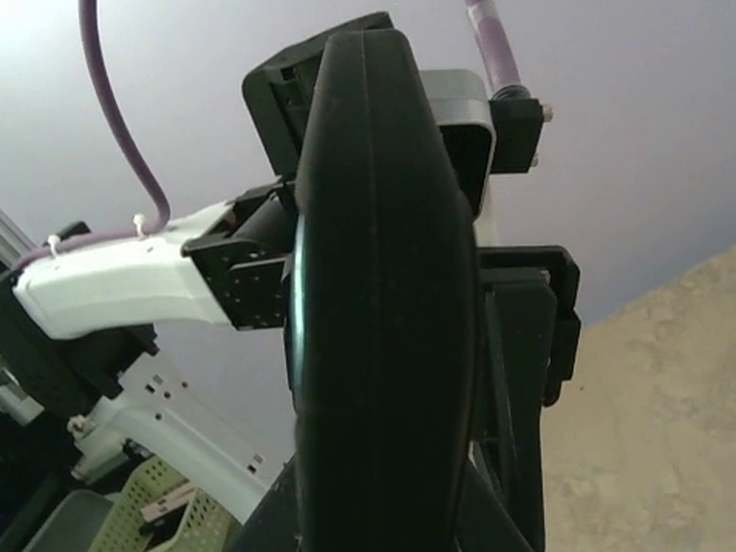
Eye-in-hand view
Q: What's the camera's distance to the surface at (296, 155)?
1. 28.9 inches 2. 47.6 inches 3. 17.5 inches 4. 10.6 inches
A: 4
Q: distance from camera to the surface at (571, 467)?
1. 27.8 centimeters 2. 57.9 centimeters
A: 2
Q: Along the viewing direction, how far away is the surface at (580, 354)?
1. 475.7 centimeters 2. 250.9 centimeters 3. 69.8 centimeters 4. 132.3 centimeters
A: 3
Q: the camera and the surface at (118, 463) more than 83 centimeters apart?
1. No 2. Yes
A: 2
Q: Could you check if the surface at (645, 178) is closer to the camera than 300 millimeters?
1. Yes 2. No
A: 2
